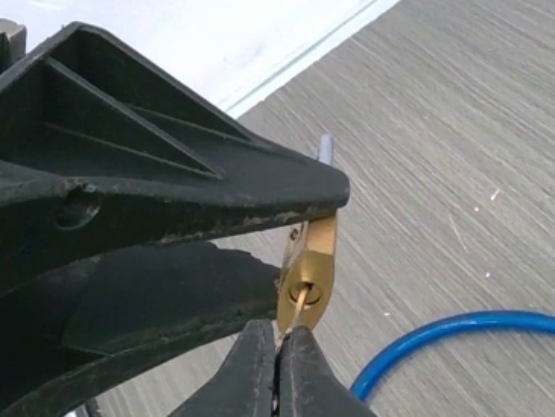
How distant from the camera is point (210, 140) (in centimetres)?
16.6

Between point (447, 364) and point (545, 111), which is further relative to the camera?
point (545, 111)

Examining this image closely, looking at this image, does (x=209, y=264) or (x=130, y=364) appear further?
(x=209, y=264)

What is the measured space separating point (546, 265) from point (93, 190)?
1.229ft

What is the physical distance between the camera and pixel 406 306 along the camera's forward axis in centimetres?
44.8

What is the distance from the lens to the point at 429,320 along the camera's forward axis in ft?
1.432

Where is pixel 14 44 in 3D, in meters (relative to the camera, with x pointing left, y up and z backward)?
(0.061, 0.037, -0.155)

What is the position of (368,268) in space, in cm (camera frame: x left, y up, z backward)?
(-6.7, -4.5, -47.9)

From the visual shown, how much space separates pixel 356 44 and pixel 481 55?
12.3 cm

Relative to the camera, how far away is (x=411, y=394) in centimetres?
40.9

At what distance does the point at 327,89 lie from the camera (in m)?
0.613

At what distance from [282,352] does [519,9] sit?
1.773 feet

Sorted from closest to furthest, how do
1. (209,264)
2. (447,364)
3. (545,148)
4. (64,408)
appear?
(64,408) → (209,264) → (447,364) → (545,148)

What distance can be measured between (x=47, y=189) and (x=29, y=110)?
1.43 inches

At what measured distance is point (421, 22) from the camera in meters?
0.619

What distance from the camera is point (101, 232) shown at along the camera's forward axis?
0.125m

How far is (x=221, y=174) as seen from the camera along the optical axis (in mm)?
153

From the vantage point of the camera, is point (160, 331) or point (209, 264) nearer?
point (160, 331)

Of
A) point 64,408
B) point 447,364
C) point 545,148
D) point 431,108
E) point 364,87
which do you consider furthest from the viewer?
point 364,87

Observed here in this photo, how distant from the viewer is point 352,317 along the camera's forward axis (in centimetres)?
46.0

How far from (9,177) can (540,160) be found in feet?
1.431

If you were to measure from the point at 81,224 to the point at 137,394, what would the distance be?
1.317ft

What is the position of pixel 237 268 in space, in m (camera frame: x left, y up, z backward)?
(0.011, -0.017, -0.185)
